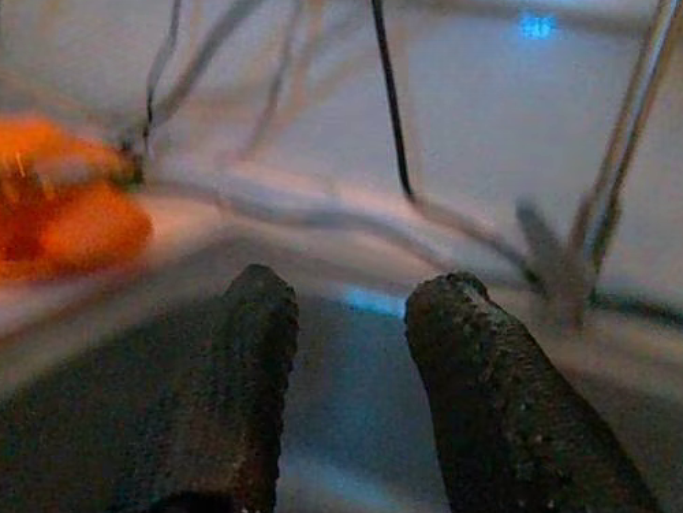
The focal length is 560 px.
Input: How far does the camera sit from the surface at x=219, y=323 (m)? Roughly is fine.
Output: About 0.08m.
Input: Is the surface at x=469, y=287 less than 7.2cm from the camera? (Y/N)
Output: N.
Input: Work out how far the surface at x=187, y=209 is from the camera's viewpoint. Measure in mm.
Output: About 468mm.
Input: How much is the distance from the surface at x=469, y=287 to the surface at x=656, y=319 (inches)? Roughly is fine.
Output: About 15in.
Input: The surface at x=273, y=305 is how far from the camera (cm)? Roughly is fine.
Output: About 9cm.
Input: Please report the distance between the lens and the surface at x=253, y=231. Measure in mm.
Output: About 450mm.
